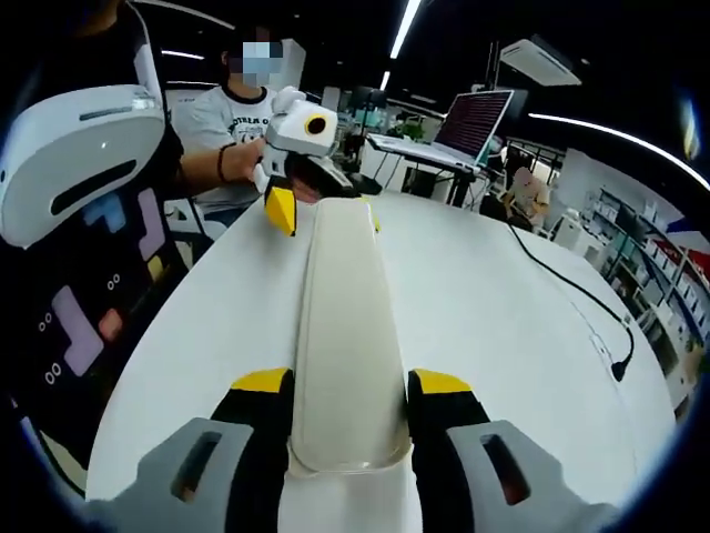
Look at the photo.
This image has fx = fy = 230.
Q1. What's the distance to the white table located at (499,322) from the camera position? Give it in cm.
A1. 21.9 cm

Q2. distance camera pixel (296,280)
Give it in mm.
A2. 217 mm

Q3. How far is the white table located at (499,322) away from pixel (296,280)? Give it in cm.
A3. 22.2 cm

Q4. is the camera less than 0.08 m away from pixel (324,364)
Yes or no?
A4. no

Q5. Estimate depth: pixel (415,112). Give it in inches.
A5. 154.3 in

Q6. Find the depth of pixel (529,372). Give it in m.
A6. 0.163 m

